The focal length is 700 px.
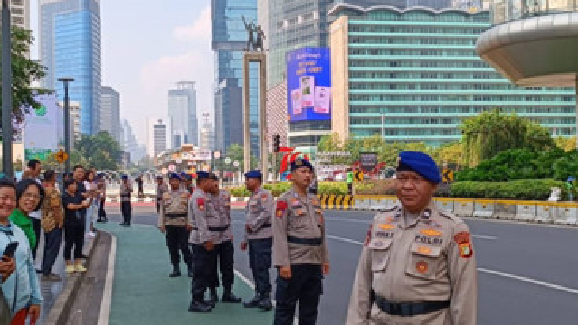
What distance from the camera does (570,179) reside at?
25.7m

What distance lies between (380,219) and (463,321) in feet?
2.15

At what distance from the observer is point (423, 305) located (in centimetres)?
337

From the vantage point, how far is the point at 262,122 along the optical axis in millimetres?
45089

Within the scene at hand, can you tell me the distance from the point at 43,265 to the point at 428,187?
8.79 meters

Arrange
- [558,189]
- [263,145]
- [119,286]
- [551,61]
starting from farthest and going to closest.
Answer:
1. [263,145]
2. [551,61]
3. [558,189]
4. [119,286]

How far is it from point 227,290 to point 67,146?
20423mm

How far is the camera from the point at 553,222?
22567 millimetres

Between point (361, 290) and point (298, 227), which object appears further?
point (298, 227)

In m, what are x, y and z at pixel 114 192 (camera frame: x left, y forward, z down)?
(16.82, 66.31, 2.91)

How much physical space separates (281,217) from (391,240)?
9.86ft

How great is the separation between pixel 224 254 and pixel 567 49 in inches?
1008

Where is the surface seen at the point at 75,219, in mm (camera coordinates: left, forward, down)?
(3774, 12098, 1007)

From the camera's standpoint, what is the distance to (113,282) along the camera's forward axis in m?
11.3

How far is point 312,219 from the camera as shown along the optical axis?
6484 millimetres

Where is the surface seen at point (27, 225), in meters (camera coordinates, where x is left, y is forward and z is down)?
(2.16, 5.65, 0.52)

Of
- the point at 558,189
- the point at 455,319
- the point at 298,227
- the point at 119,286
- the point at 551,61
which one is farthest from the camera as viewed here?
the point at 551,61

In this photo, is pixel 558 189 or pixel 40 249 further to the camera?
pixel 558 189

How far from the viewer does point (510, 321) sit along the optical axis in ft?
25.8

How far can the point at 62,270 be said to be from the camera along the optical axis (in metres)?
12.2

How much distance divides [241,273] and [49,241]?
3406 millimetres

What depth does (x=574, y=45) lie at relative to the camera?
30067 mm

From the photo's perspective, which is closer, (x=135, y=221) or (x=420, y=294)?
(x=420, y=294)
